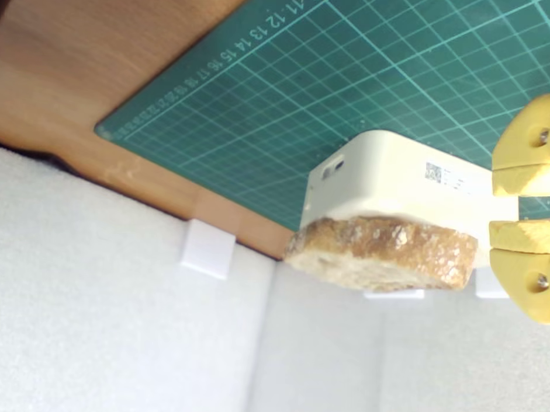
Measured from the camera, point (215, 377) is 55 cm away.
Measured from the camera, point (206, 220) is 55 cm away.
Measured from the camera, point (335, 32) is 23 cm away.
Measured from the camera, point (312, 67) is 26 cm away.
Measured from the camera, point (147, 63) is 29 cm away.
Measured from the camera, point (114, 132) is 38 cm away.
